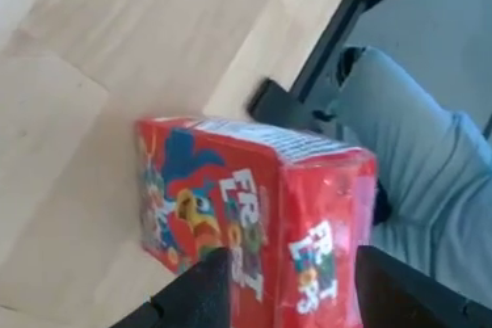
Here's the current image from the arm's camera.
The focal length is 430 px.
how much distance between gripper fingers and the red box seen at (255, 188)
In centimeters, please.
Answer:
It's 4.4 cm.
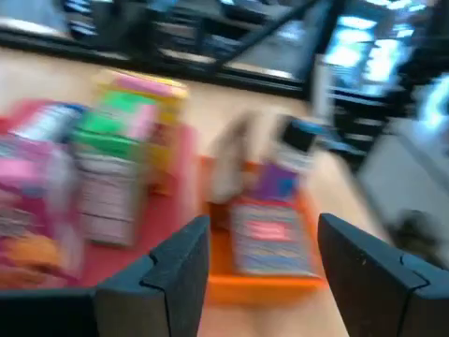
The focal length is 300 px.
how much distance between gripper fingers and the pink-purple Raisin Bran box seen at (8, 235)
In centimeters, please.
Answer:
It's 17.4 cm.
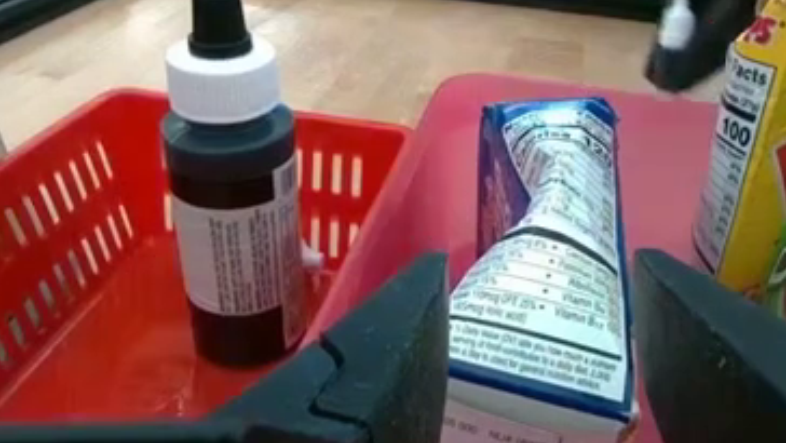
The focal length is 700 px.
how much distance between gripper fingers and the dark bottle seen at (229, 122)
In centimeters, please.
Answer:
It's 10.0 cm.
